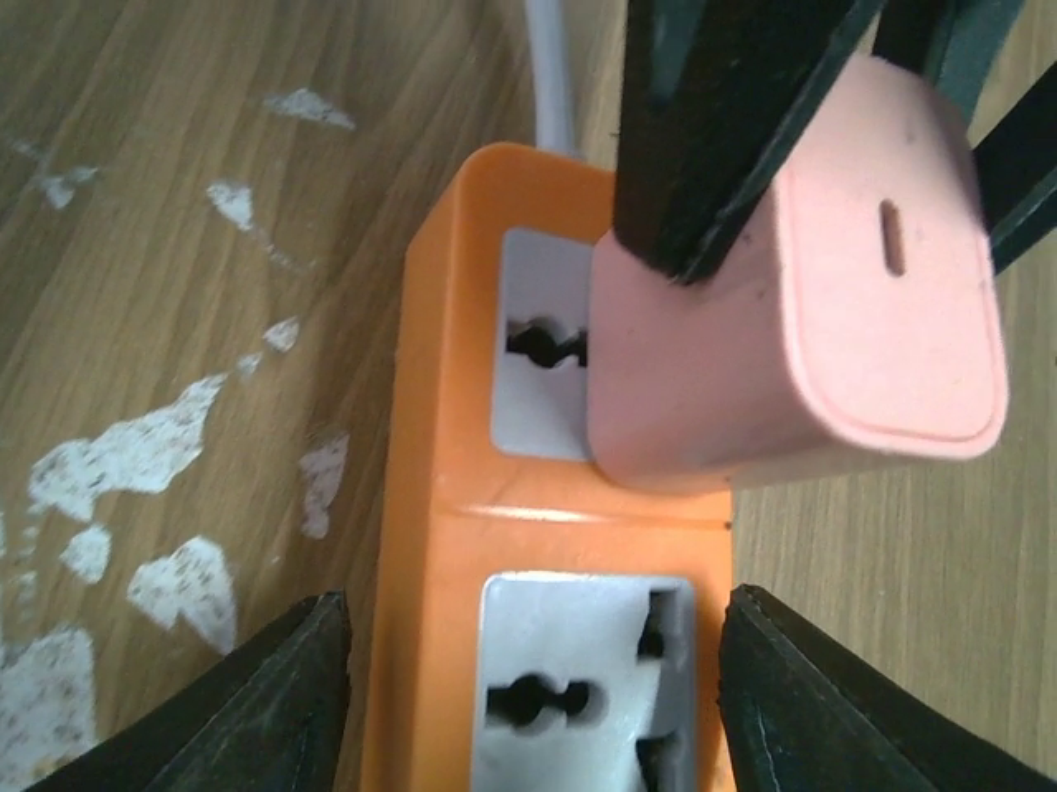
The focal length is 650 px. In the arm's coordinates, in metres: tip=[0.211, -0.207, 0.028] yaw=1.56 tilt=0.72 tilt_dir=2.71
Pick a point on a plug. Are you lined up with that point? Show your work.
Plug: at (838, 350)
Going straight down, the gripper lands at: (531, 634)
Error right in the image ≈ 0.010 m
Error up in the image ≈ 0.029 m
Image right, in the arm's axes = (cos(yaw), sin(yaw)) = (cos(1.56), sin(1.56)) = (0.011, 1.000)
Image up, in the arm's axes = (-sin(yaw), cos(yaw)) = (-1.000, 0.011)
Move = error right · image right + error up · image up = 0.010 · (0.011, 1.000) + 0.029 · (-1.000, 0.011) = (-0.029, 0.010) m
New position = tip + move = (0.211, -0.207) + (-0.029, 0.010) = (0.182, -0.197) m
Length of the move = √((-0.029)² + 0.010²) = 0.031 m
Lined up (within 0.02 m)? 0.031 ≥ 0.02, so no
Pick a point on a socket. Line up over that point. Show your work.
Socket: at (585, 655)
Going straight down, the gripper lands at: (531, 634)
Error right in the image ≈ 0.004 m
Error up in the image ≈ -0.002 m
Image right, in the arm's axes = (cos(yaw), sin(yaw)) = (cos(1.56), sin(1.56)) = (0.011, 1.000)
Image up, in the arm's axes = (-sin(yaw), cos(yaw)) = (-1.000, 0.011)
Move = error right · image right + error up · image up = 0.004 · (0.011, 1.000) + (-0.002) · (-1.000, 0.011) = (0.002, 0.004) m
New position = tip + move = (0.211, -0.207) + (0.002, 0.004) = (0.213, -0.203) m
Length of the move = √(0.002² + 0.004²) = 0.004 m
Already lined up (within 0.02 m)? 0.004 < 0.02, so yes
